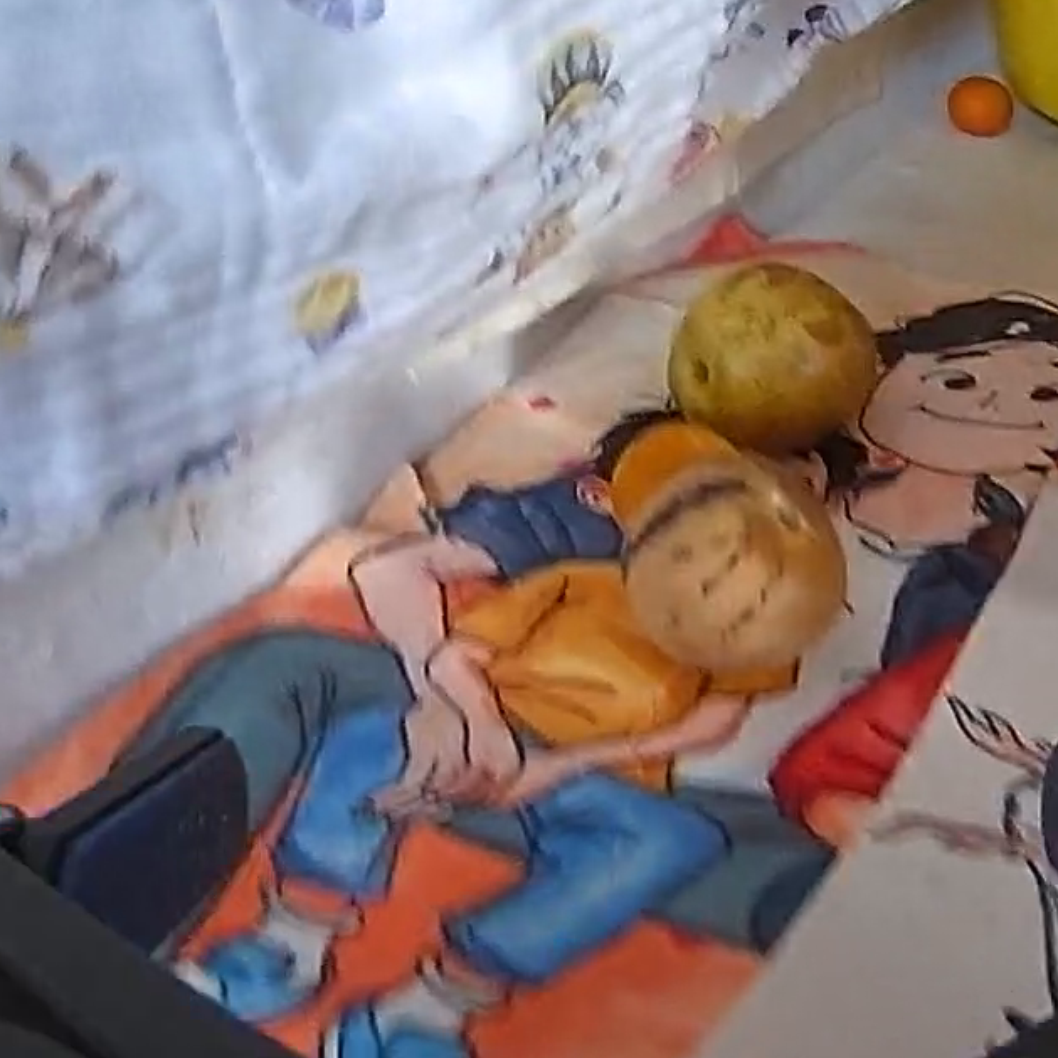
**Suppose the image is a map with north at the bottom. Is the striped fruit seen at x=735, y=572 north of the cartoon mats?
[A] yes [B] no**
B

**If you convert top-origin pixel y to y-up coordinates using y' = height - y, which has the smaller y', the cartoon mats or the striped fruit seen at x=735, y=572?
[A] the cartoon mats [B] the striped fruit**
A

